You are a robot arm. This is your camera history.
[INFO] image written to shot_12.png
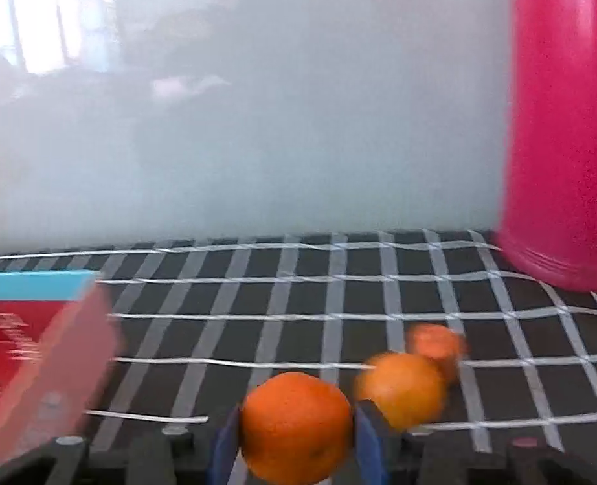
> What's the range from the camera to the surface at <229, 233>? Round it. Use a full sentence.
The estimated depth of the surface at <229, 233> from the camera is 45 centimetres.
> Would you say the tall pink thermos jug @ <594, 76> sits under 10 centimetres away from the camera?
nope
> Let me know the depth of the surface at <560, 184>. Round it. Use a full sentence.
The estimated depth of the surface at <560, 184> from the camera is 30 centimetres.
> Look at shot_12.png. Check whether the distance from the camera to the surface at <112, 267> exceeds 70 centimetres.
nope
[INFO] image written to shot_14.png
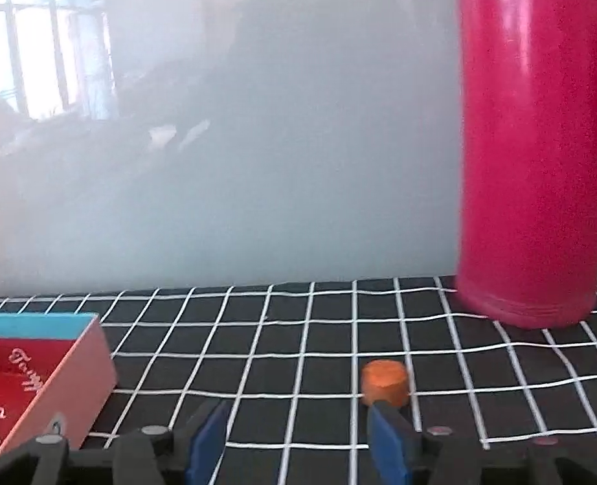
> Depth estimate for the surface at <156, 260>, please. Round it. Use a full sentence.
Seen from the camera, the surface at <156, 260> lies at a depth of 49 centimetres.
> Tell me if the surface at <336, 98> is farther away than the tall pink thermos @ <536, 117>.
yep
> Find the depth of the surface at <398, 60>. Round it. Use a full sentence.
In this image, the depth of the surface at <398, 60> is roughly 40 centimetres.
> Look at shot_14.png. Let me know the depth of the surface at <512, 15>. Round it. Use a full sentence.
The depth of the surface at <512, 15> is 29 centimetres.
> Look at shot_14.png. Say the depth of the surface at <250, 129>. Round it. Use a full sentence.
The range from the camera to the surface at <250, 129> is 44 centimetres.
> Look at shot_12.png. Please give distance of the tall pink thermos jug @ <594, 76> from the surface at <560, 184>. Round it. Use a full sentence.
The segment joining the tall pink thermos jug @ <594, 76> and the surface at <560, 184> has a length of 8 centimetres.
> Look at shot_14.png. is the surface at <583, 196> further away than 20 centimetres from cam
yep
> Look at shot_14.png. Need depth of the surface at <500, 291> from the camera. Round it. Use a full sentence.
The camera sees the surface at <500, 291> at a depth of 36 centimetres.
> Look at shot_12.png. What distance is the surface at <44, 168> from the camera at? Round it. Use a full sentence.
The z-distance from the camera to the surface at <44, 168> is 44 centimetres.
